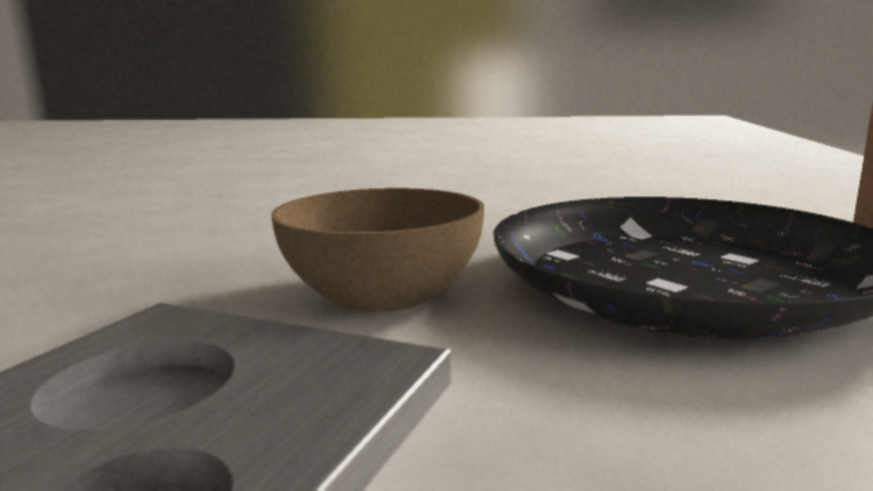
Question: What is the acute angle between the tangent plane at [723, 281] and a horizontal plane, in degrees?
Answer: 0

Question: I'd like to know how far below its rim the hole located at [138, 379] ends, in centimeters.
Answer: 0.8

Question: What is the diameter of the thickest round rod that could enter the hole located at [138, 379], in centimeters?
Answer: 4.9

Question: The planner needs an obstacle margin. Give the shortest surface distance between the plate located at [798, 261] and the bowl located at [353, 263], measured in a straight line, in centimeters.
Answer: 0.7

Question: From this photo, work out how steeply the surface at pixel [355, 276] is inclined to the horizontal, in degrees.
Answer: 65

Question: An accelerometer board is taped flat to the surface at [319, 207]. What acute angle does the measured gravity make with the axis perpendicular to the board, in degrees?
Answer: 84

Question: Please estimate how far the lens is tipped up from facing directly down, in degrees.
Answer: 74

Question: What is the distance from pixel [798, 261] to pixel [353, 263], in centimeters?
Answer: 19.9

